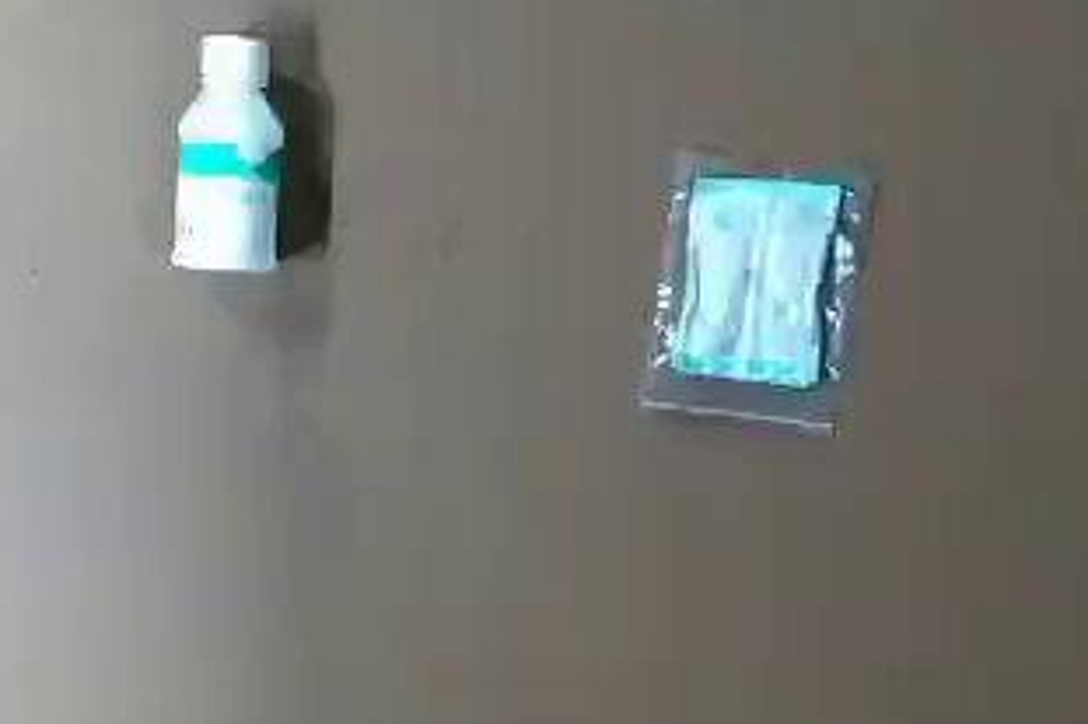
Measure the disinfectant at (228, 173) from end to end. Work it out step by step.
Real span ≈ 10.0 cm
Edges: (223, 271), (236, 37)
Span in pixels = √((236 − 223)² + (271 − 37)²) = 234 px
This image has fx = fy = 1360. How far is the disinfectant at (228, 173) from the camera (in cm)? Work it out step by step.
Distance = focal length × real span / span in pixels = 1360 × 10.0 / 234 = 58.1 cm
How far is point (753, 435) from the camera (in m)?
0.626
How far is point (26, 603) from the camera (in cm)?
65.4
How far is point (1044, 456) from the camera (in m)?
0.623
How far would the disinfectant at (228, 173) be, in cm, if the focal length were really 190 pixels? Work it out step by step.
Distance = focal length × real span / span in pixels = 190 × 10.0 / 234 = 8.1 cm
